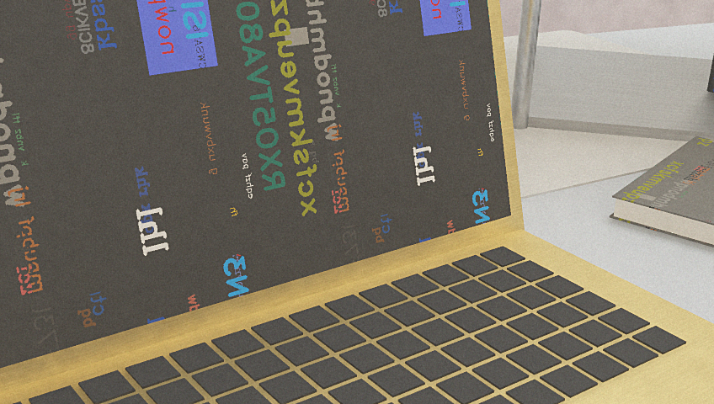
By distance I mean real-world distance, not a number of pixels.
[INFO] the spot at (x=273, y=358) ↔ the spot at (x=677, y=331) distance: 7.0 inches
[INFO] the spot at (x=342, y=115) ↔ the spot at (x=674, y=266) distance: 7.9 inches
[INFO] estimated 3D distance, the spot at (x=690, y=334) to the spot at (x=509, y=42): 22.7 inches
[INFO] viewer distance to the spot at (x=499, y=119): 19.7 inches
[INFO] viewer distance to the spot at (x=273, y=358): 15.3 inches
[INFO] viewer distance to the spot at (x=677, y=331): 16.6 inches
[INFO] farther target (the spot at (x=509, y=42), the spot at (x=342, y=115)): the spot at (x=509, y=42)
